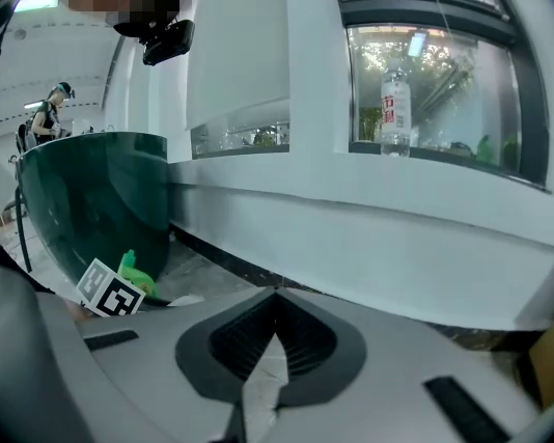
Q: What's the camera-distance offset of the spot at (178, 145) beyond the spot at (188, 184), in cm?
A: 19.0
Q: The spot at (225, 273) is how far from the camera, in cm?
A: 56.9
Q: How much distance separates the camera from the spot at (190, 99), in cm?
A: 64.8
